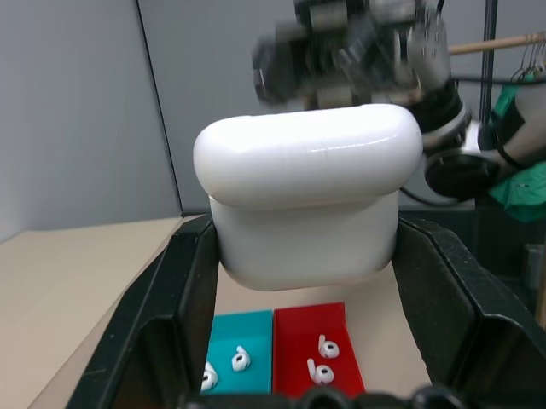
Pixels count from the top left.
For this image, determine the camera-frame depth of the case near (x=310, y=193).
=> Somewhere near 0.075 m.
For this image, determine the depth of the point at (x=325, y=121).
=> Somewhere near 0.074 m.
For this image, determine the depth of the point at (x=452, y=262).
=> Somewhere near 0.068 m.
